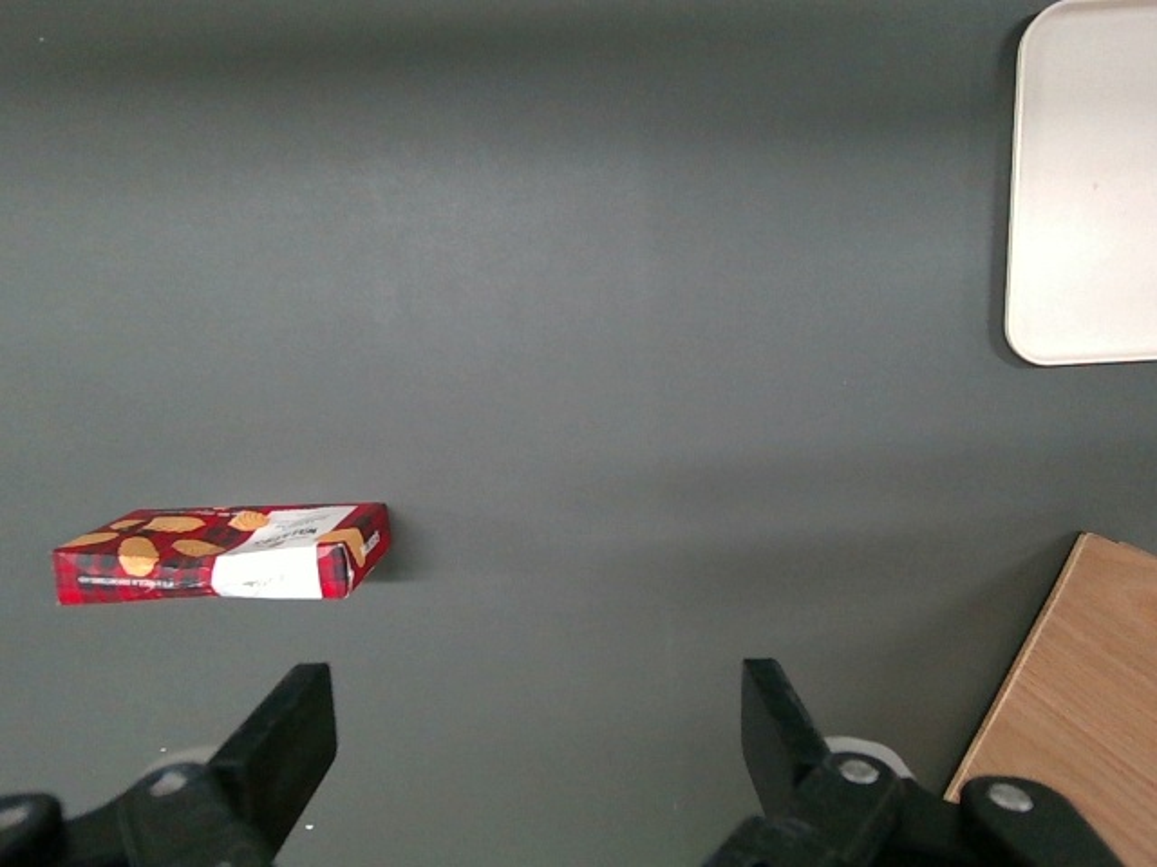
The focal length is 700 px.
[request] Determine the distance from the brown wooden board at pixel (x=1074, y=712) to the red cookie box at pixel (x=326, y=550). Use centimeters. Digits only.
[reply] 55.0
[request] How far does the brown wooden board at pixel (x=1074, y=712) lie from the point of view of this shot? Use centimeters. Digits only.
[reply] 51.3
